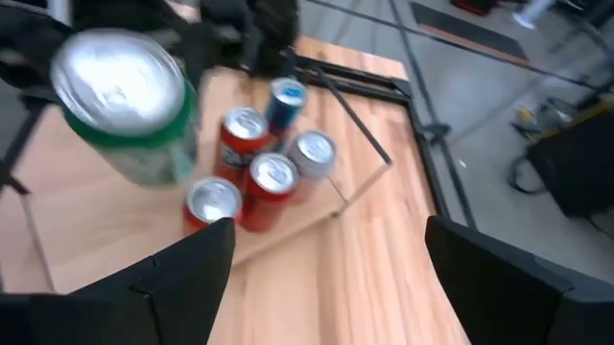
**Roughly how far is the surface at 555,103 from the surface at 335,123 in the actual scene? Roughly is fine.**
about 3159 mm

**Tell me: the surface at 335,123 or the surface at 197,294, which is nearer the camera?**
the surface at 197,294

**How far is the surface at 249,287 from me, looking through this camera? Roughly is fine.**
about 454 mm

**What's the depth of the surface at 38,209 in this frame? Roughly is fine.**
about 382 mm

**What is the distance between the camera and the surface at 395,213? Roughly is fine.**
about 617 mm

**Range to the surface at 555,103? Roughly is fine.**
about 2838 mm

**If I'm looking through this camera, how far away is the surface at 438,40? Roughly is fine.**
about 2997 mm

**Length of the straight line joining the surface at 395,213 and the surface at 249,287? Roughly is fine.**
about 321 mm

